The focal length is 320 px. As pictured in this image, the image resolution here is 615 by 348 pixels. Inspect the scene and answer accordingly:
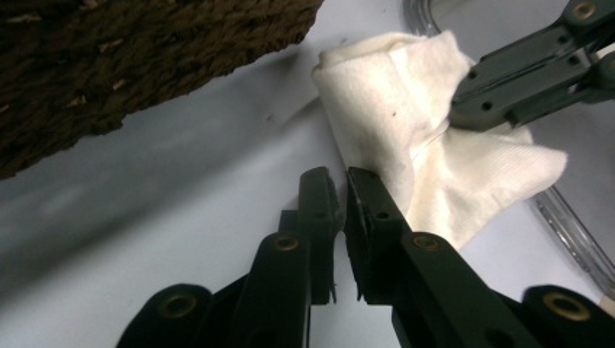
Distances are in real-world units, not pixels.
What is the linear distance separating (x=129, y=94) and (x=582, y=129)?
237mm

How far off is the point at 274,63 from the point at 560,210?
0.517ft

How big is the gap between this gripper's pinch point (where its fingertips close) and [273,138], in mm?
30

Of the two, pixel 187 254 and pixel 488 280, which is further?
pixel 488 280

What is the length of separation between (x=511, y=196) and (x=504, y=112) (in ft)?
0.094

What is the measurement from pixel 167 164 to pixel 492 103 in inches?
4.37

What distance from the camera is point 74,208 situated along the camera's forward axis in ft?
0.290

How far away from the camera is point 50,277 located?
0.270 feet

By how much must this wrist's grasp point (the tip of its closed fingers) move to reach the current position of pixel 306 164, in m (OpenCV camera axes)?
(-0.011, -0.010, 0.005)

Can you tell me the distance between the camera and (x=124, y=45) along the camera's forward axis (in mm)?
72

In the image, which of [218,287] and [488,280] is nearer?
[218,287]

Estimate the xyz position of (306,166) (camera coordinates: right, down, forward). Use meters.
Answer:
(0.000, -0.003, 0.118)

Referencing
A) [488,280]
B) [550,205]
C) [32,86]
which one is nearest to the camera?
[32,86]

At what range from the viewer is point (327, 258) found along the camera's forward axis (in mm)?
70

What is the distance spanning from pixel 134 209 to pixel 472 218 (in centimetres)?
10.1

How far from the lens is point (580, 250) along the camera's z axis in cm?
15.5

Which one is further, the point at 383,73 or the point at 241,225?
the point at 241,225

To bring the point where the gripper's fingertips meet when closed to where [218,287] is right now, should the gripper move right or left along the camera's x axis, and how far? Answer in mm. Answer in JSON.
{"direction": "left", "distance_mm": 38}

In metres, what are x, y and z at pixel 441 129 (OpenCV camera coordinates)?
(0.044, -0.014, 0.103)

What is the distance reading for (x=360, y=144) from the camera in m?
0.087

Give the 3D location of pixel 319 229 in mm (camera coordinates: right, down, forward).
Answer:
(3, 12, 69)

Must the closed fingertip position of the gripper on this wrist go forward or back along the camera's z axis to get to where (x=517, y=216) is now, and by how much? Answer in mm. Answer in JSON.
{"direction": "forward", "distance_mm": 36}

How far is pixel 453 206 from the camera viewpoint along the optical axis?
0.095m

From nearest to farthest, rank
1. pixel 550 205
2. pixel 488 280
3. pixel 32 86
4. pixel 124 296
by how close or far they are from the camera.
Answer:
pixel 32 86 < pixel 124 296 < pixel 488 280 < pixel 550 205

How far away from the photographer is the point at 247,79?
119 millimetres

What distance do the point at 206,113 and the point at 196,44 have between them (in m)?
0.027

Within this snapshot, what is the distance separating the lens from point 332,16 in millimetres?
143
